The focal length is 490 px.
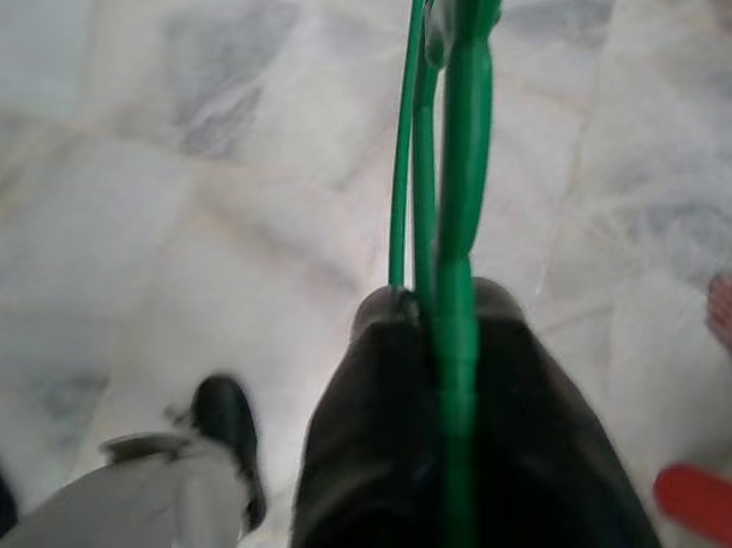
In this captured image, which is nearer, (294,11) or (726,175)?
(294,11)

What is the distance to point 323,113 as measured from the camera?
0.618 meters

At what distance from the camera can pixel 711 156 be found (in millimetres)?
781

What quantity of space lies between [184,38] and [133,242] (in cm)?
26.0

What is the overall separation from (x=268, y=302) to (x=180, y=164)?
202mm

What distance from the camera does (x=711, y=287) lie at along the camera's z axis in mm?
718

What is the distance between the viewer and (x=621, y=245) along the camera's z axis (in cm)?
69.0

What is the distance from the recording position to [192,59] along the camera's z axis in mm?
599

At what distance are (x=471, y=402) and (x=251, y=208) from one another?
57.5 cm

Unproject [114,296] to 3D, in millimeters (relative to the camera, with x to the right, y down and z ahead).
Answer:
(-304, 28, 583)

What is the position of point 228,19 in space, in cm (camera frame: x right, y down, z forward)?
(-17.2, -31.8, 60.4)

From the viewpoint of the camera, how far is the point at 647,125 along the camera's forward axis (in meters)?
0.759

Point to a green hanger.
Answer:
(455, 170)

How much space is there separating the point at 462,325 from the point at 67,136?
2.160 feet

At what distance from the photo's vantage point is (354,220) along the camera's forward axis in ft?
2.040

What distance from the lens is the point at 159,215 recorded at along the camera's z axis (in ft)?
1.941

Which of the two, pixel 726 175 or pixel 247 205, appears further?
pixel 726 175
